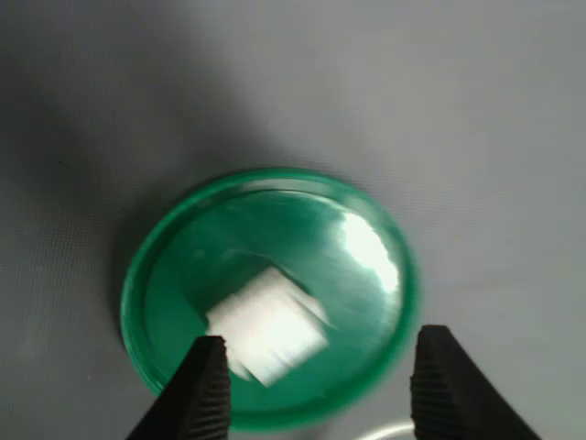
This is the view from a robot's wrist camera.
* **camera depth of the lid at (365, 383) (inches):** 7
* **the terminal at (267, 324) depth value (inches):** 7
* **the surface at (385, 395) range from camera (inches):** 8
* **Euclidean distance the lid at (365, 383) to the surface at (229, 183) (inches):** 3
* **estimated depth of the surface at (507, 319) (inches):** 7
